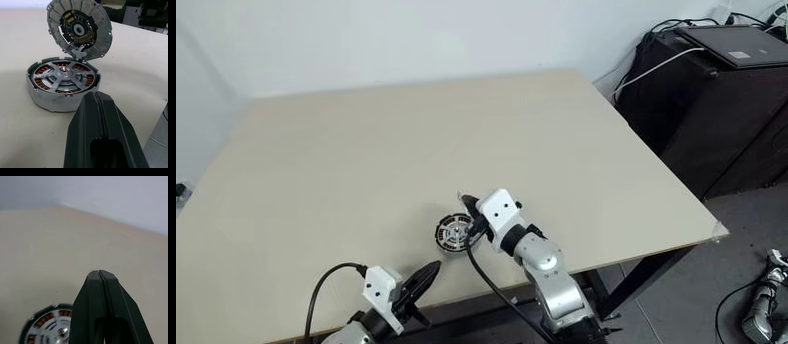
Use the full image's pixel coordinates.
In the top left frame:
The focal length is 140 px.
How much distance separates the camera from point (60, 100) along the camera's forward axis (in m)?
0.15

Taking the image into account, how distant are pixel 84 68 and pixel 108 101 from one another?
0.12 m

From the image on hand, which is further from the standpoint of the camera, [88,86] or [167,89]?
[167,89]

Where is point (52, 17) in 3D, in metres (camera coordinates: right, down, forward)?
(-0.038, -0.080, 0.166)

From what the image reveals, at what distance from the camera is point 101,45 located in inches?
6.63

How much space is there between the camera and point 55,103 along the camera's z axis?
0.489 ft

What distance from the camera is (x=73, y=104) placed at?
15.3 cm

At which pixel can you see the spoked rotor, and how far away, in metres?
(63,73), 0.170 metres

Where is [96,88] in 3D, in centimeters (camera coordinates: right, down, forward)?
(1.5, 0.5, 16.4)

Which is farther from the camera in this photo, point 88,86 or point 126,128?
point 88,86

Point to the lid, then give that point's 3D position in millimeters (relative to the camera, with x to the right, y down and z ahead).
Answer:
[79,31], at (-6, -64, 168)

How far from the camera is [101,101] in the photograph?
0.08 metres

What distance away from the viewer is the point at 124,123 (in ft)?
0.22

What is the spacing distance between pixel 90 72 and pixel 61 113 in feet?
0.21

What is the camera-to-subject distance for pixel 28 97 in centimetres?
17.2

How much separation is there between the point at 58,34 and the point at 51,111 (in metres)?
0.10

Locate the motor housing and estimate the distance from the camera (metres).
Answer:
(51,101), 0.149 metres

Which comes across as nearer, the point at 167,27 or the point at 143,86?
the point at 167,27

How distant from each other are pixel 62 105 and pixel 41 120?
27 millimetres

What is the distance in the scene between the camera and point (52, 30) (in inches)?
7.05
